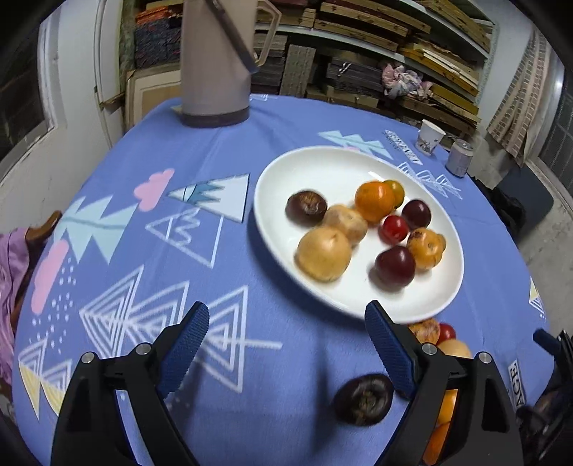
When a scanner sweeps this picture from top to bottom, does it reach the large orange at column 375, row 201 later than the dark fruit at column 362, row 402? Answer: no
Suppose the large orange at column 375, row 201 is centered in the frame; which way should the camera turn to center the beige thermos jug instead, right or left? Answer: left
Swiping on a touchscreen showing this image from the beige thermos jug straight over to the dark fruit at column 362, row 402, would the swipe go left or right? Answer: right
